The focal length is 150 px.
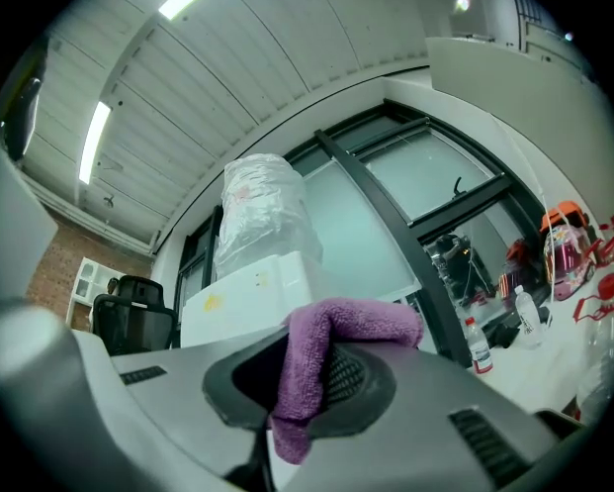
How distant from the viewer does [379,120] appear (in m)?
1.311

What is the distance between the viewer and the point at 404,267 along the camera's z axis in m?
0.670

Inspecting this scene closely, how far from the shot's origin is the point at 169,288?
1.600m

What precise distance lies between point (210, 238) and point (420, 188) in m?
2.070

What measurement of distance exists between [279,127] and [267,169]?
4.747ft

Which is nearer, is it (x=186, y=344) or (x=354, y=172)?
(x=186, y=344)

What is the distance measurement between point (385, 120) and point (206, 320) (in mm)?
2117

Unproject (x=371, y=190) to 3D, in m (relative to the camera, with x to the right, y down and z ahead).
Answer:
(0.399, -0.346, 0.861)

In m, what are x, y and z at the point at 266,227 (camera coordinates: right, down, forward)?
(-0.083, -0.039, 0.298)

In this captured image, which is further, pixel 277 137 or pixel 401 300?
pixel 277 137

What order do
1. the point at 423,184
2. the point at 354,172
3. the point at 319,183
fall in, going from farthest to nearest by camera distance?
1. the point at 319,183
2. the point at 354,172
3. the point at 423,184

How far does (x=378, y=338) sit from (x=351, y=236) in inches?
33.49

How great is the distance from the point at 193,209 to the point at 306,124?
1926mm

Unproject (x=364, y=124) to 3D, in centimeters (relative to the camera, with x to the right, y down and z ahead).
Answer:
(65.4, -139.0, 138.0)

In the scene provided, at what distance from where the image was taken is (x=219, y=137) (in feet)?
4.763

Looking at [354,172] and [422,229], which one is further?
[354,172]

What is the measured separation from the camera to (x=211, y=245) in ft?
5.179

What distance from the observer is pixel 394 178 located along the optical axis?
0.877m

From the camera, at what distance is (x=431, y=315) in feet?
1.664

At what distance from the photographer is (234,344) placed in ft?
0.225

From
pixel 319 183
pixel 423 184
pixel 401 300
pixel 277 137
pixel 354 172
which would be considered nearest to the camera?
pixel 401 300

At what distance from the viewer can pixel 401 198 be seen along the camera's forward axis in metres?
0.797

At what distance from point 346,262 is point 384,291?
0.846ft
